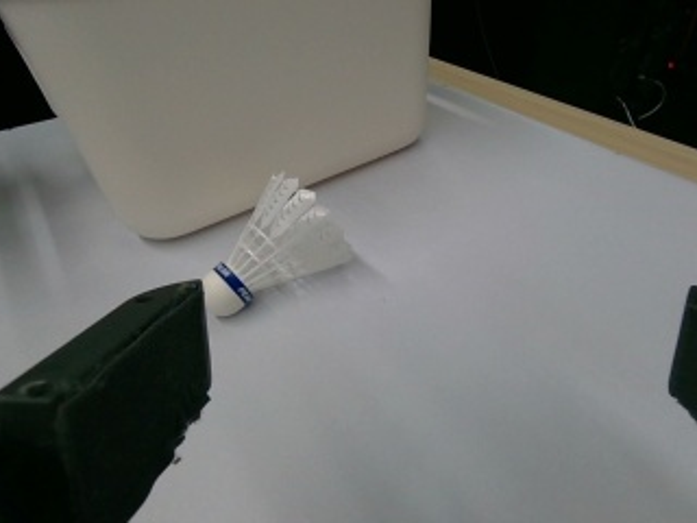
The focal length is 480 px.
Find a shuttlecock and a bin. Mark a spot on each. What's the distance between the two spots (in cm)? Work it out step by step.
Shuttlecock: pixel (273, 253), depth ≈ 25.0 cm
Bin: pixel (225, 99), depth ≈ 26.9 cm
Difference across the image ≈ 9.4 cm
Depth difference = 26.9 − 25.0 = 1.9 cm
Straight-line distance = √(difference across the image² + depth difference²) = √(9.4² + 1.9²) = 9.6 cm
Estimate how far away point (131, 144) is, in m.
0.256
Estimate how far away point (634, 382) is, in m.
0.213
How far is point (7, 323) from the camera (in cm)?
26.1
